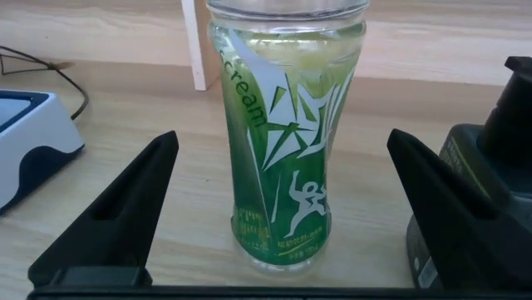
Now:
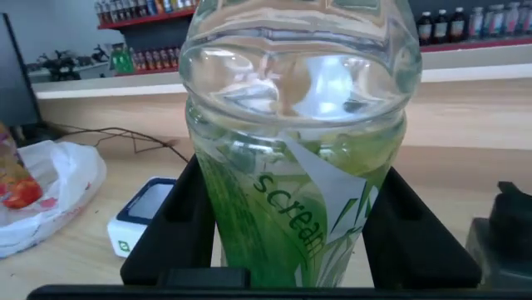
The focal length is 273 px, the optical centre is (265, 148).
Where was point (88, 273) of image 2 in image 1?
out of view
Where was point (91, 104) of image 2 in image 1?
out of view
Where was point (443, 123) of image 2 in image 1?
[396, 46]
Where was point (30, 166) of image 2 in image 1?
out of view
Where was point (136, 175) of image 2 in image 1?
out of view
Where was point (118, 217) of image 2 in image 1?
out of view
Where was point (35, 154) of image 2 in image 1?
out of view
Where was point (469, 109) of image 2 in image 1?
[427, 28]
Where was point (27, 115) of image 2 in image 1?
out of view
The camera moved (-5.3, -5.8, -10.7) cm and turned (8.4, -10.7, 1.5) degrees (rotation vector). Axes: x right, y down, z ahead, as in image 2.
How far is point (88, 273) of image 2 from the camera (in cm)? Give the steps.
Match in image 1: out of view, so can't triangulate
Depth ≈ 38.3 cm
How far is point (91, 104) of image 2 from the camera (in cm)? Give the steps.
Match in image 1: out of view, so can't triangulate
Depth ≈ 86.4 cm
